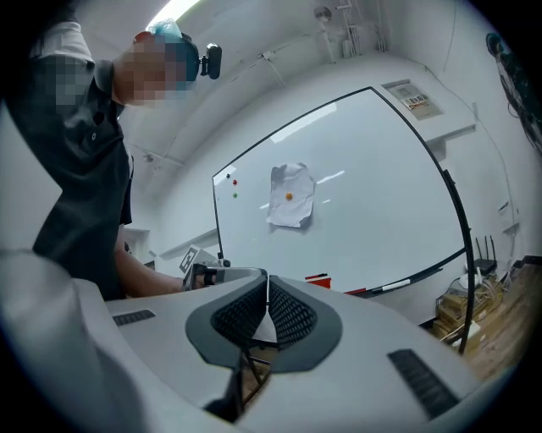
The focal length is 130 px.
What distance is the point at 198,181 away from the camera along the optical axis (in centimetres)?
179.2

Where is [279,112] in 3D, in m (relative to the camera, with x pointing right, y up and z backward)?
(0.079, 1.168, -1.222)

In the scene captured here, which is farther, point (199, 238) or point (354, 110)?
point (199, 238)

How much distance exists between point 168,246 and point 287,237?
281.3cm

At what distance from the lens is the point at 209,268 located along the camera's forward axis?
20.2cm

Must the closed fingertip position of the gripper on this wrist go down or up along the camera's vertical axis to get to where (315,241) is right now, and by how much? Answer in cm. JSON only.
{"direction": "down", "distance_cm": 5.3}

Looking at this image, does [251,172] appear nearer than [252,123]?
Yes

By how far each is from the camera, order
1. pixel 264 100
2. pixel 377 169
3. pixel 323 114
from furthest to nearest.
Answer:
pixel 264 100, pixel 323 114, pixel 377 169

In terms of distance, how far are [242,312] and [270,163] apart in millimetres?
689

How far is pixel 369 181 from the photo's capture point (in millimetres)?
429

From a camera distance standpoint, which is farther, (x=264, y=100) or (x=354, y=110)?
(x=264, y=100)

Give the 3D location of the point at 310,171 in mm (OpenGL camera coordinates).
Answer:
(174, 204, -553)

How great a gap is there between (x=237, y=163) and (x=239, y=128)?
3.638 feet

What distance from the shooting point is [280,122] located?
47.09 inches

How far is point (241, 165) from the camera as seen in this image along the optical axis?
2.540 ft

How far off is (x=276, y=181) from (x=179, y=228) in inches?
86.12

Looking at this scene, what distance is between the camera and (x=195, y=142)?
71.18 inches

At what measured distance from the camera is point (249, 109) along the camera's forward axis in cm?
146.6

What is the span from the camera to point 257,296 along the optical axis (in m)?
0.086

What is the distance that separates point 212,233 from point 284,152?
1376mm

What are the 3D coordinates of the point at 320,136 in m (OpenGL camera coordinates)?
(0.235, 0.386, -0.544)

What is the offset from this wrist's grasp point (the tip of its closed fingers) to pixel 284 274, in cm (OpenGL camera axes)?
(6.2, -21.5, -45.0)

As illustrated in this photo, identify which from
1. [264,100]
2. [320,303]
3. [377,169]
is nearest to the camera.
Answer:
[320,303]

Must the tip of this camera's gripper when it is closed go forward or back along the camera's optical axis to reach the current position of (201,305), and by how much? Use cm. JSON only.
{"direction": "back", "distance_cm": 5.3}

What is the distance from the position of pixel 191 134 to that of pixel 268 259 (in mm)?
2210

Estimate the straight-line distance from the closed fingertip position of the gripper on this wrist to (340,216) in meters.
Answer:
0.464

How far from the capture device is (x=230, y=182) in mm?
804
